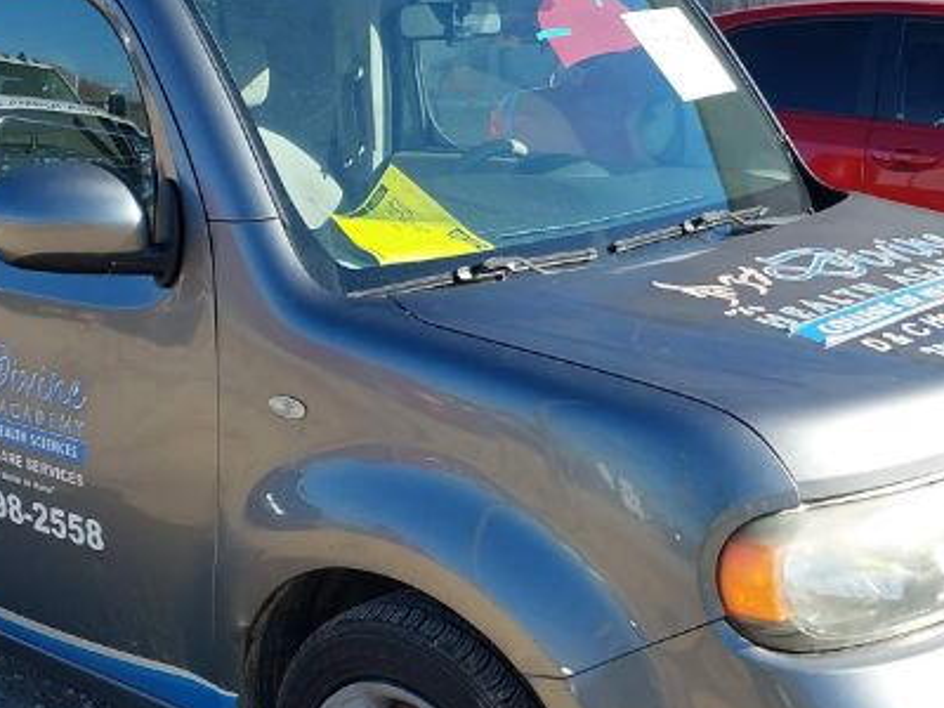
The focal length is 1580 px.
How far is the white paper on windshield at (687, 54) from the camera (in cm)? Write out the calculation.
Edge pixels: (622, 17), (736, 90)
True size ≈ 31.5 cm
Size in pixels = sqrt((736 - 622)^2 + (90 - 17)^2) = 135 px
Distance from the camera = focal length * true size / size in pixels = 1580 * 31.5 / 135 = 368.7 cm
